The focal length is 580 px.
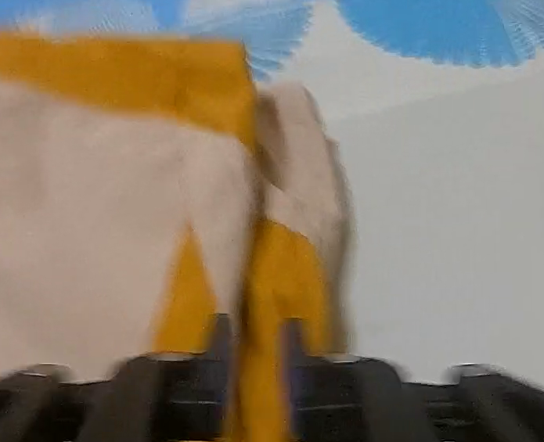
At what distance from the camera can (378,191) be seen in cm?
36.9

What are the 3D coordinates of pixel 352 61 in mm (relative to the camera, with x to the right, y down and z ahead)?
(67, -131, 467)

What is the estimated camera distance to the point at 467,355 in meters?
0.28

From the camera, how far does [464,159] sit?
0.37m

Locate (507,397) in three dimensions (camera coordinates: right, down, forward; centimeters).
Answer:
(3.6, 2.8, 8.2)

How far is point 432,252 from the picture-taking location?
330 millimetres

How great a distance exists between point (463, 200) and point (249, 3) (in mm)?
335

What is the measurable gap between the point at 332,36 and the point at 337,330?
0.945ft

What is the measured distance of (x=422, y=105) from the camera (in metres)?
0.41

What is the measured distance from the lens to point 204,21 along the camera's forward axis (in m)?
0.57

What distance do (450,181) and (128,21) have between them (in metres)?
0.42

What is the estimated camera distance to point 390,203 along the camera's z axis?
36.0 centimetres

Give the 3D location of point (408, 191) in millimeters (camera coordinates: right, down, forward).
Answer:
(86, -18, 363)

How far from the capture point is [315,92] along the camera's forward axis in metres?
0.45

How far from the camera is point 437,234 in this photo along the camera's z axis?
1.110 feet
